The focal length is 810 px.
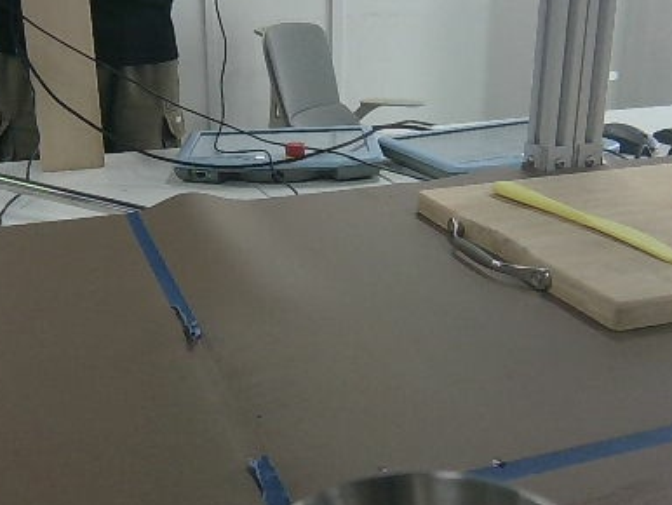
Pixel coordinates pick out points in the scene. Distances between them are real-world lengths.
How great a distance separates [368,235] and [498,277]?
0.113 m

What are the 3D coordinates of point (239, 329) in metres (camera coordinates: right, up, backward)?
(-0.053, -0.043, -0.442)

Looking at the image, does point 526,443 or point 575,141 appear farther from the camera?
point 575,141

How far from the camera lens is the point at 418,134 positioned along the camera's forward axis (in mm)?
1269

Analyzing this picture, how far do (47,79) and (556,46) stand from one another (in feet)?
2.468

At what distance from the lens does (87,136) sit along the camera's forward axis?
1178mm

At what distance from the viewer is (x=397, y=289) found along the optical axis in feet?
1.629

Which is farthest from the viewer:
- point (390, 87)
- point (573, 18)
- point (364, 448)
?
point (390, 87)

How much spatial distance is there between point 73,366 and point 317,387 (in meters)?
0.124

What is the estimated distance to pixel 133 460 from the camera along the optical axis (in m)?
0.327

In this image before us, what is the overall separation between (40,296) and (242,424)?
19.6 centimetres

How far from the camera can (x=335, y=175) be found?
1.124m

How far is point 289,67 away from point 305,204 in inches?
61.95

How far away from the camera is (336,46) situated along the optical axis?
265.9 cm

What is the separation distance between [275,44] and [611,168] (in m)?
1.510

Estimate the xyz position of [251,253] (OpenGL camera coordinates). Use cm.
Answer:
(-5.8, -0.1, -55.5)

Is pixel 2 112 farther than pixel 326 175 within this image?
Yes

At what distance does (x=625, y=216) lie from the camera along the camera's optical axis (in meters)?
0.580

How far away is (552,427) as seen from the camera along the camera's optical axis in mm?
355

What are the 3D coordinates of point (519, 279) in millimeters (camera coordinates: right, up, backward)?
(113, -17, -509)

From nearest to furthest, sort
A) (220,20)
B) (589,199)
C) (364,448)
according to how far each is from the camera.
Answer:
1. (364,448)
2. (589,199)
3. (220,20)

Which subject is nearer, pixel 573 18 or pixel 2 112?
pixel 573 18

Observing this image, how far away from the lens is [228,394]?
0.378m
